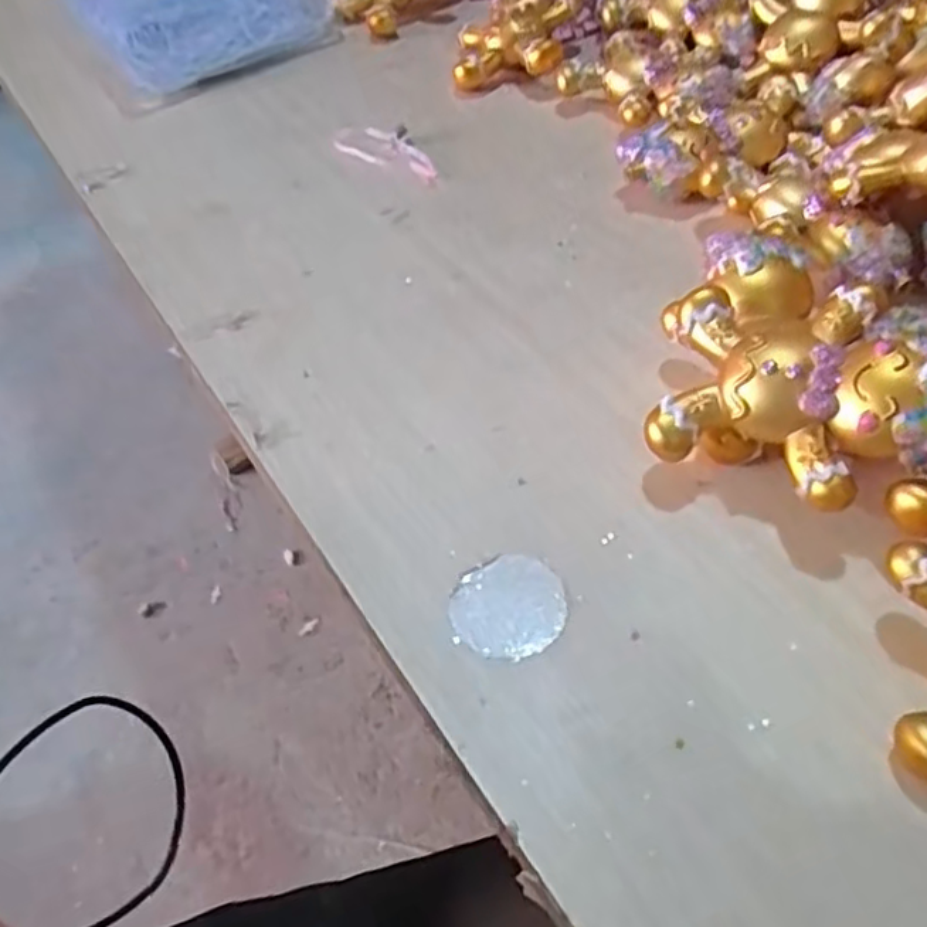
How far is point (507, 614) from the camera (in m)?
0.319
